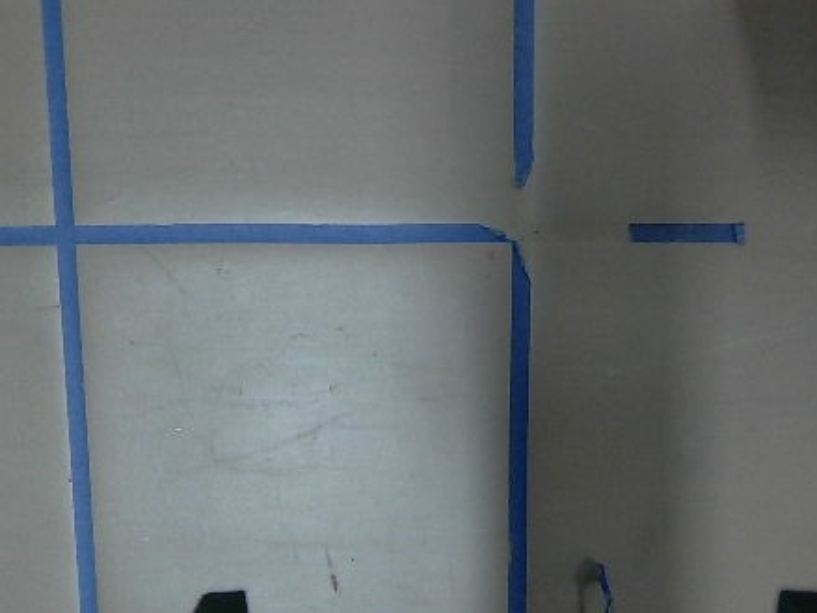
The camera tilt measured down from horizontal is 80°.
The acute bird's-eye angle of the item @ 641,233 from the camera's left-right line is 1°.
